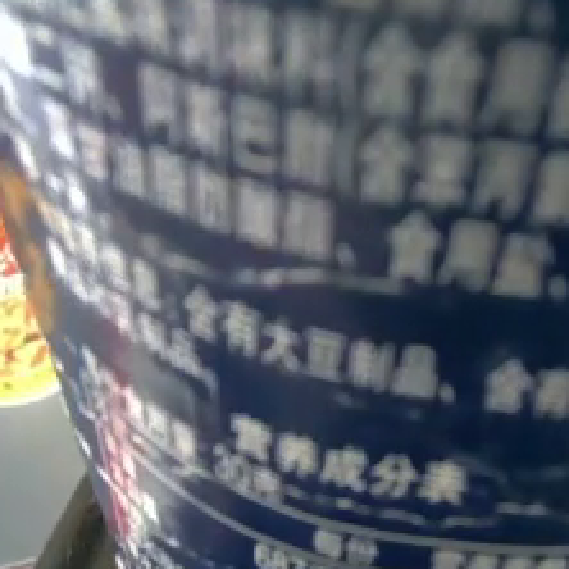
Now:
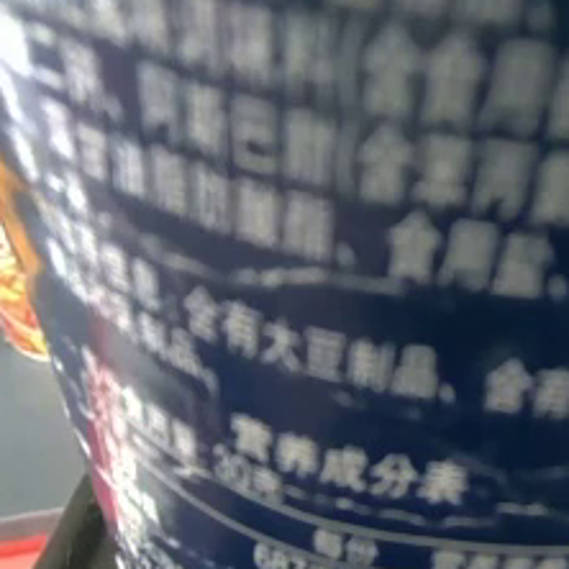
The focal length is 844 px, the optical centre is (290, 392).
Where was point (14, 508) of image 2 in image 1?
out of view
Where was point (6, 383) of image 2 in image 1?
out of view
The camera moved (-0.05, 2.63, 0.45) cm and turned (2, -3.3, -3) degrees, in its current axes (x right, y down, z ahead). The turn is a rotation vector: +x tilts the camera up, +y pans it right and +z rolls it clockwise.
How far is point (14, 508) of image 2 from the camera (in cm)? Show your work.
In image 1: out of view, so can't triangulate
Depth ≈ 31.6 cm
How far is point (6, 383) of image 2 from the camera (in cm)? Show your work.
In image 1: out of view, so can't triangulate
Depth ≈ 36.9 cm
